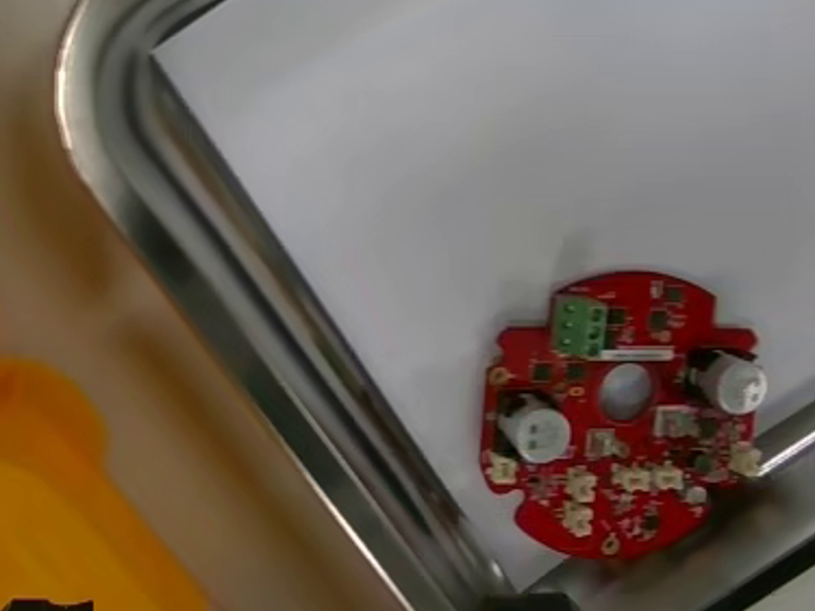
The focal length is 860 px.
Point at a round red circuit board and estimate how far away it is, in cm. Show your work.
Location: (657, 475)
Edges: (619, 272), (619, 557)
Size in pixels = 557 - 272 = 285 px
True size ≈ 9.1 cm
Depth = focal length · true size / size in pixels = 860 · 9.1 / 285 = 27.5 cm
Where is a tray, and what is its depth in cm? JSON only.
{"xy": [340, 170], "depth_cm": 23.3}
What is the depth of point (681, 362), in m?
0.261
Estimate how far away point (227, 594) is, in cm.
26.8
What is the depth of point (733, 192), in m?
0.253
